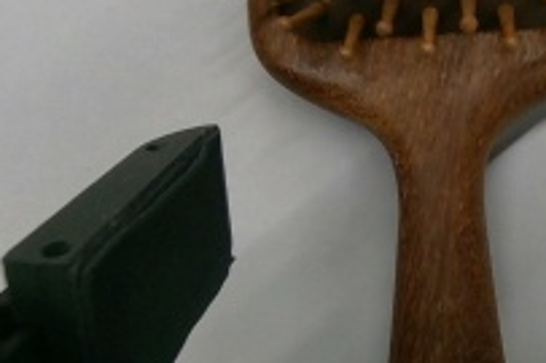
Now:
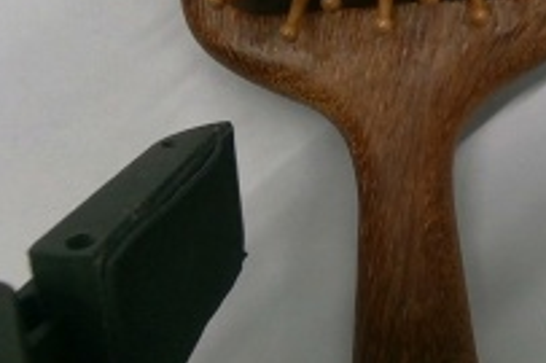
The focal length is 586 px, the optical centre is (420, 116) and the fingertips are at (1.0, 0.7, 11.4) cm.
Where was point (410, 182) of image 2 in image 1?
[446, 189]
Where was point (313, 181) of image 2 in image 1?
[358, 193]
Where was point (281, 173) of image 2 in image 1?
[329, 186]
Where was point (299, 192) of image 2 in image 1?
[345, 203]
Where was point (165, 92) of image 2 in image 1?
[225, 111]
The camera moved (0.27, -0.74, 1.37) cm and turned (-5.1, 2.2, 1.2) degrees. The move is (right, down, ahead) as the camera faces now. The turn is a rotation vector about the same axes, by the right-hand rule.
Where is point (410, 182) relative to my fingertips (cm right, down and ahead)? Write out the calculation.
In image 1: (446, 189)
Lens distortion: small
With the camera's turn undone = (446, 189) rotated by (5.1, -2.2, -1.2) degrees = (424, 136)
Shift in y = 136 − 182 = -46 px
Pixels from centre = 136 − 116 = 20 px
Depth = (focal length × move down − pixels from centre × move ahead) ÷ shift = (586 × (-0.74) − 20 × 1.37) ÷ (-46) = (-433.64 − 27.4) ÷ (-46) = -461.04 ÷ (-46) = 10.0 cm
Right of the camera = (x − centre x) × depth ÷ focal length = (410 − 420) × 10.0 ÷ 586 = -0.2 cm
Down from the camera = (y − centre y) × depth ÷ focal length = (182 − 116) × 10.0 ÷ 586 = 1.1 cm
From the fingertips = (right, down, depth) − fingertips = (-0.2, 1.1, 10.0) − (1.0, 0.7, 11.4) = (-1.2, 0.4, -1.4) cm
Between the fingers? yes
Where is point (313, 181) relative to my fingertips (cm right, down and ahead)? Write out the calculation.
In image 1: (358, 193)
Lens distortion: small
With the camera's turn undone = (358, 193) rotated by (5.1, -2.2, -1.2) degrees = (337, 142)
Shift in y = 142 − 181 = -39 px
Pixels from centre = 142 − 116 = 26 px
Depth = (focal length × move down − pixels from centre × move ahead) ÷ shift = (586 × (-0.74) − 26 × 1.37) ÷ (-39) = (-433.64 − 35.62) ÷ (-39) = -469.26 ÷ (-39) = 12.0 cm
Right of the camera = (x − centre x) × depth ÷ focal length = (313 − 420) × 12.0 ÷ 586 = -2.2 cm
Down from the camera = (y − centre y) × depth ÷ focal length = (181 − 116) × 12.0 ÷ 586 = 1.3 cm
From the fingertips = (right, down, depth) − fingertips = (-2.2, 1.3, 12.0) − (1.0, 0.7, 11.4) = (-3.2, 0.6, 0.6) cm
Between the fingers? maybe
